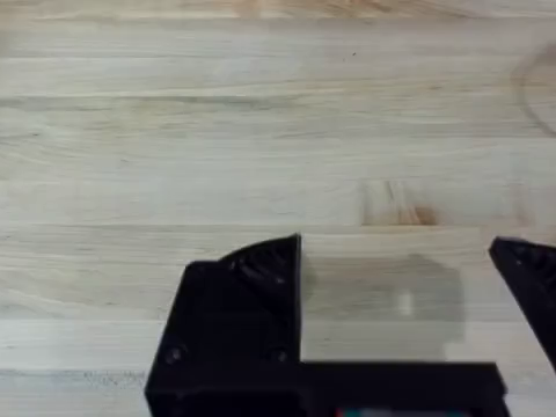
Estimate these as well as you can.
please estimate depth for the surface at x=233, y=221
=> 16.7 inches.
Find the depth of the surface at x=495, y=204.
=> 16.0 inches.
How much distance separates the camera from the surface at x=169, y=265?
=> 16.5 inches.
Depth reading at the surface at x=184, y=148?
=> 17.4 inches.
In this picture, how far from the camera is the surface at x=159, y=124?
=> 17.7 inches.
